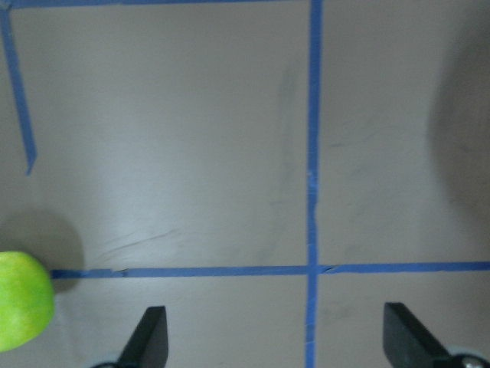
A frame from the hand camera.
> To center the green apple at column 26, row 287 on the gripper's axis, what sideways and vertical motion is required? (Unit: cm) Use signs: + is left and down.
(19.3, 4.1)
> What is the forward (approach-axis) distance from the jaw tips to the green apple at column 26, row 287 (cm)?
12.6
